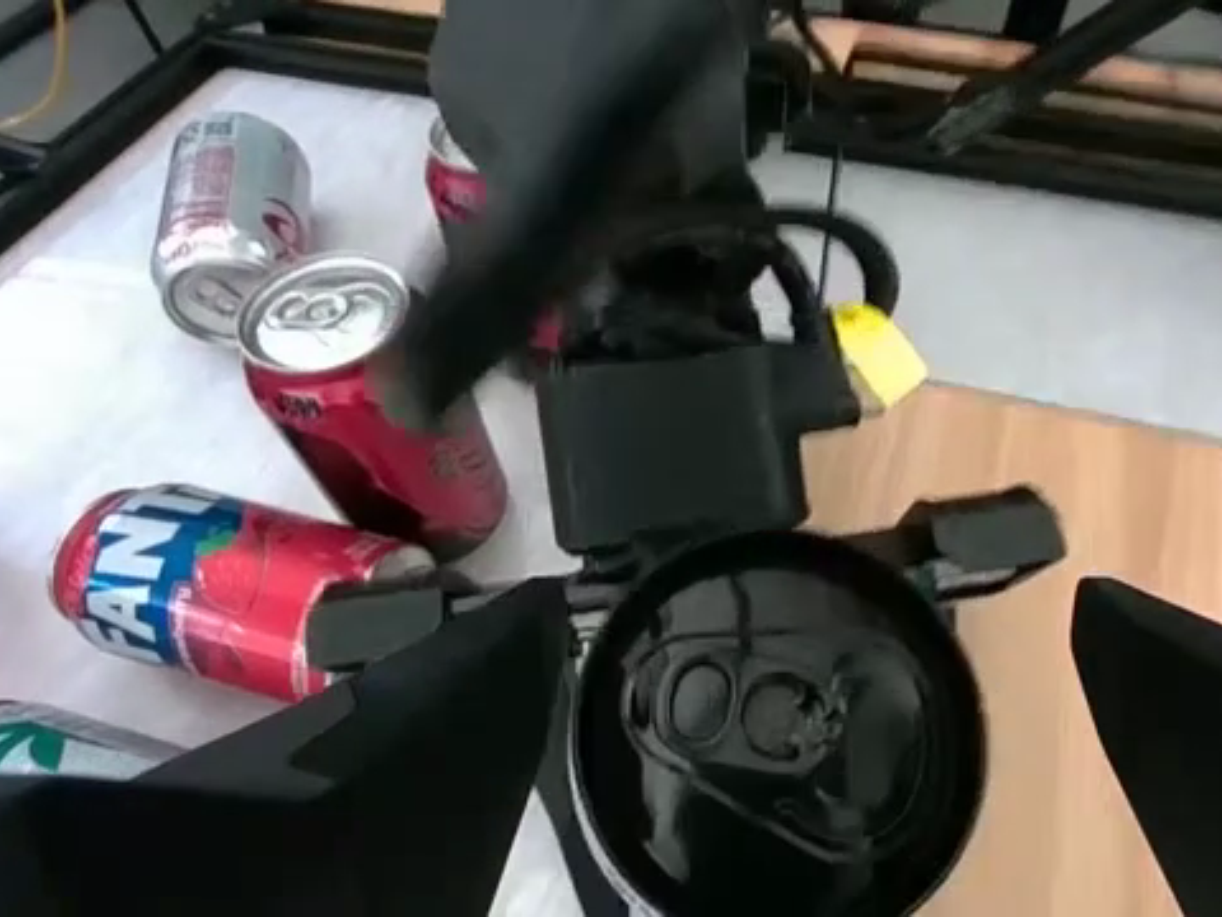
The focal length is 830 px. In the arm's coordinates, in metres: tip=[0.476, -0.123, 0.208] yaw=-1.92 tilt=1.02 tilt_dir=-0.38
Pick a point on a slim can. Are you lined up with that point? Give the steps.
Slim can: at (197, 571)
Spot straight below the gripper: (809, 632)
Error right in the picture ≈ -0.186 m
Error up in the picture ≈ 0.089 m
Picture right, in the arm's axes = (cos(yaw), sin(yaw)) = (cos(-1.92), sin(-1.92)) = (-0.342, -0.940)
Picture up, in the arm's axes = (-sin(yaw), cos(yaw)) = (0.940, -0.342)
Move = error right × picture right + error up × picture up = -0.186 × (-0.342, -0.940) + 0.089 × (0.940, -0.342) = (0.147, 0.144) m
New position = tip + move = (0.476, -0.123) + (0.147, 0.144) = (0.623, 0.021) m
Distance to move = √(0.147² + 0.144²) = 0.206 m
Lined up (within 0.02 m)? 0.206 ≥ 0.02, so no
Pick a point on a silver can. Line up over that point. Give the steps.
Silver can: at (235, 215)
Spot straight below the gripper: (809, 632)
Error right in the picture ≈ -0.242 m
Error up in the picture ≈ 0.280 m
Picture right, in the arm's axes = (cos(yaw), sin(yaw)) = (cos(-1.92), sin(-1.92)) = (-0.342, -0.940)
Picture up, in the arm's axes = (-sin(yaw), cos(yaw)) = (0.940, -0.342)
Move = error right × picture right + error up × picture up = -0.242 × (-0.342, -0.940) + 0.280 × (0.940, -0.342) = (0.346, 0.132) m
New position = tip + move = (0.476, -0.123) + (0.346, 0.132) = (0.822, 0.009) m
Distance to move = √(0.346² + 0.132²) = 0.370 m
Lined up to begin with (within 0.02 m)? 0.370 ≥ 0.02, so no
